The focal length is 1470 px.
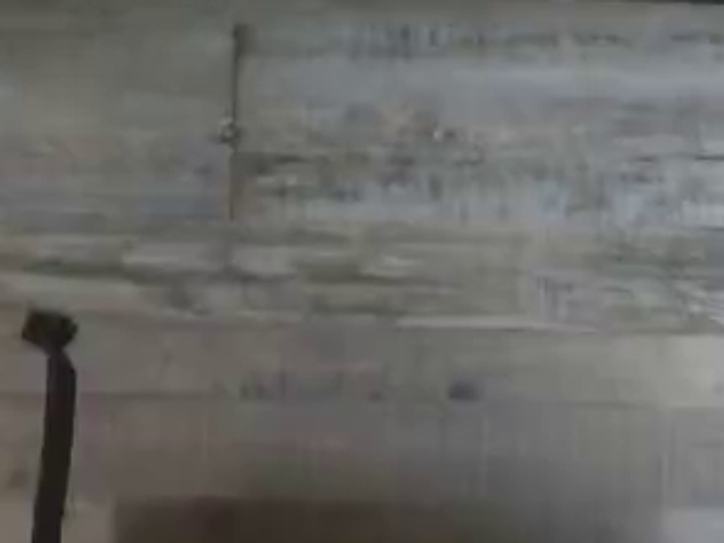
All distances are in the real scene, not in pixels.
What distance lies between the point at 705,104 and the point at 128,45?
388 mm

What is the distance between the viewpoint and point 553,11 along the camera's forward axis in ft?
3.259

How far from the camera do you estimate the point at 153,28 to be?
3.242ft

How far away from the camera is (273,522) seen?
95.7cm

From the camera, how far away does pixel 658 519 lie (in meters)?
0.961

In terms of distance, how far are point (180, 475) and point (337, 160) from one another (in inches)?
9.01

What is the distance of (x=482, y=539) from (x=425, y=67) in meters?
0.313

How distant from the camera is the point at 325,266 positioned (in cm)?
97.2

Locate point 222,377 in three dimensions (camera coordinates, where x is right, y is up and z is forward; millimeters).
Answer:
(-91, -69, 965)

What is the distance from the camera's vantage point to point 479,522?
95.9cm

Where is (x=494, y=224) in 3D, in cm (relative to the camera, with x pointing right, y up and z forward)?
(8.8, 3.1, 97.6)

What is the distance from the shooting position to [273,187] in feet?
3.205

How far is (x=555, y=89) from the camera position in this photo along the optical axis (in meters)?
0.987

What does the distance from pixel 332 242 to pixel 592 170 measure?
0.180m

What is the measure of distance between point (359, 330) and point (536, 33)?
0.233 metres

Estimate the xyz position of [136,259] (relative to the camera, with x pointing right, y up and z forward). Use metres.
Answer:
(-0.148, 0.008, 0.972)

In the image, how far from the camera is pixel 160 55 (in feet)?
3.236

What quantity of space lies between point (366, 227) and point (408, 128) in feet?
0.235
